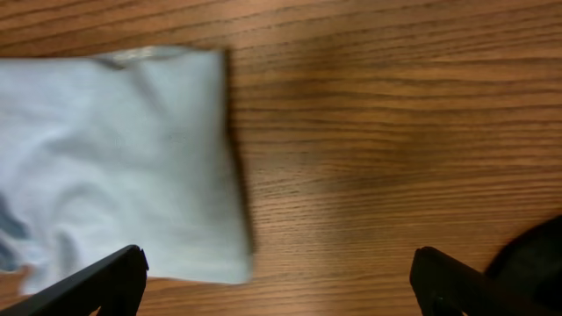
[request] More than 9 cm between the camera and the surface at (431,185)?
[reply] yes
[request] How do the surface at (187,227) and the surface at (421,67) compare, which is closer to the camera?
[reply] surface at (421,67)
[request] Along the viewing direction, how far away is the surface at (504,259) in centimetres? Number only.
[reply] 21
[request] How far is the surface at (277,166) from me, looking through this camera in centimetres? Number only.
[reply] 20
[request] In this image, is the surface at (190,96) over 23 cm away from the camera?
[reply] no
